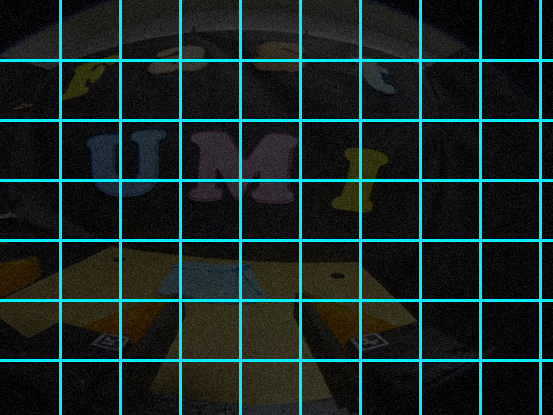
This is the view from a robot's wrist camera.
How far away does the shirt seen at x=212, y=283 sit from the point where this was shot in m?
0.646 m
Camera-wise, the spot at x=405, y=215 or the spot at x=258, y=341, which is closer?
The spot at x=258, y=341
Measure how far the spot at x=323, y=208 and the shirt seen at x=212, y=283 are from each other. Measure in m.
0.494 m
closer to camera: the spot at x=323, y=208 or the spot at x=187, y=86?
The spot at x=187, y=86
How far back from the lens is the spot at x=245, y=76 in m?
0.559 m
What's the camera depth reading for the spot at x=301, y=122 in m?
0.645 m
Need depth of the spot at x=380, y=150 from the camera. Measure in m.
0.706 m
